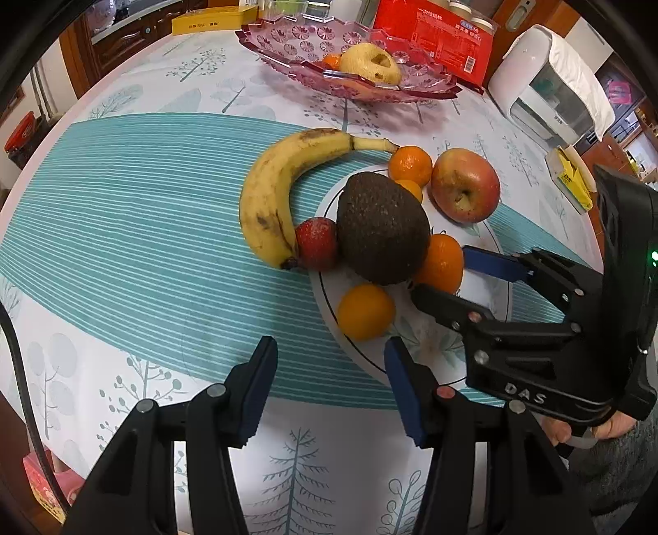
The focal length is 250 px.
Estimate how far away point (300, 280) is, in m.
0.165
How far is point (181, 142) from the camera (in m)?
0.181
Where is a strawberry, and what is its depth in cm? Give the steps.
Position in the image: (316, 235)
Opposite edges: (314, 217), (319, 270)
Apparent size = sqrt((319 - 314)^2 + (270 - 217)^2) = 53 px
Real size ≈ 3.1 cm
Distance = focal length * real size / apparent size = 250 * 3.1 / 53 = 14.6 cm
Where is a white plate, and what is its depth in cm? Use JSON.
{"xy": [432, 344], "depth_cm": 17.1}
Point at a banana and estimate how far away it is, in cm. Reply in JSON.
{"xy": [266, 219], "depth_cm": 13.8}
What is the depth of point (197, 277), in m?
0.150
